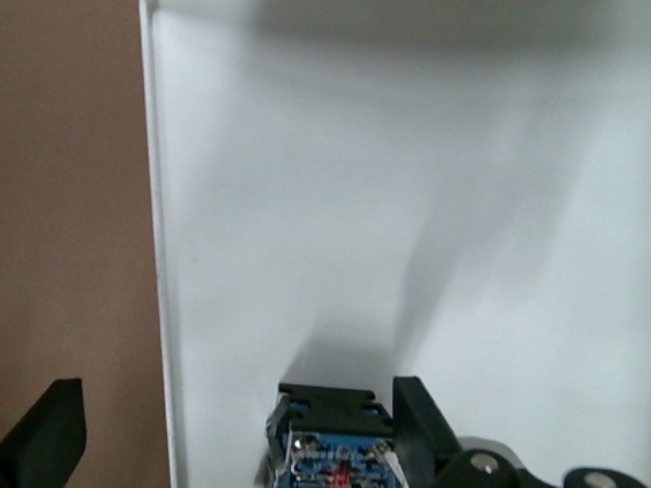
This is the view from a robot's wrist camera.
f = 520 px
The three-part move needed to put the fingertips on the white drawer tray at [445, 140] is 0.066m to the right, 0.077m up and 0.011m forward.
